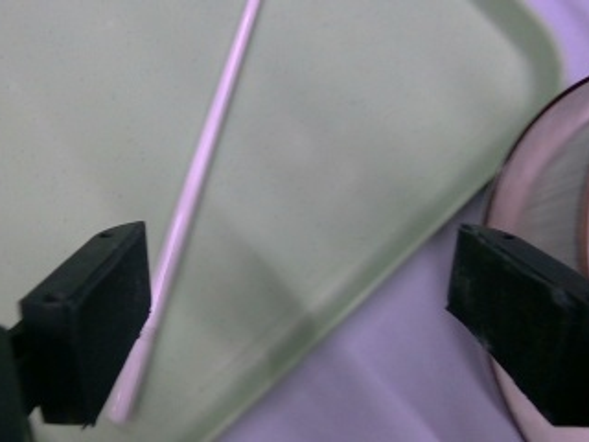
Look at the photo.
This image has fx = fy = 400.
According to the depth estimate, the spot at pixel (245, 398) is 14 cm from the camera.
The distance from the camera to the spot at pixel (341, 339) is 16 cm.
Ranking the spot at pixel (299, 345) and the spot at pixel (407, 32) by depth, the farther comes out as the spot at pixel (407, 32).
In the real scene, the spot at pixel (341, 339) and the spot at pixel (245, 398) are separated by 4 cm, point to point.
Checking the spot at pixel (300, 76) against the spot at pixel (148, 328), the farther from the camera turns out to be the spot at pixel (300, 76).
